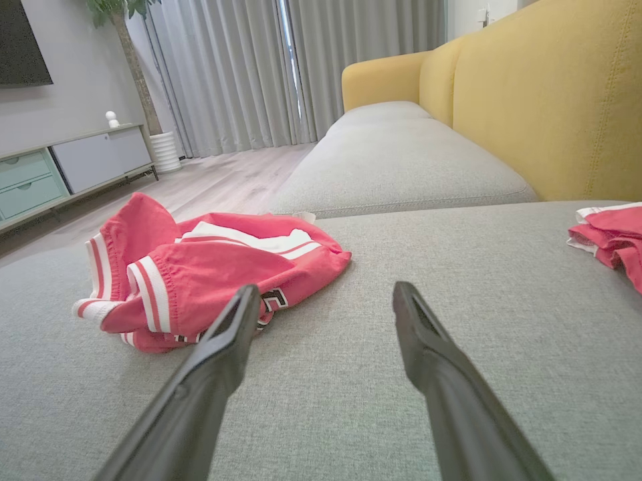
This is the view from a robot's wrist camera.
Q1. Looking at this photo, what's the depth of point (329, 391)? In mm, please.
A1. 199 mm

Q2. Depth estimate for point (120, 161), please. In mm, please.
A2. 2584 mm

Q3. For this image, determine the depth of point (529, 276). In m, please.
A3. 0.272 m

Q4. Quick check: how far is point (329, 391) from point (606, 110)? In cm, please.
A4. 58.6 cm

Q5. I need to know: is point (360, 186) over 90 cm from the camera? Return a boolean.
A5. false

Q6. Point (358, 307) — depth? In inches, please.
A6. 10.3 in

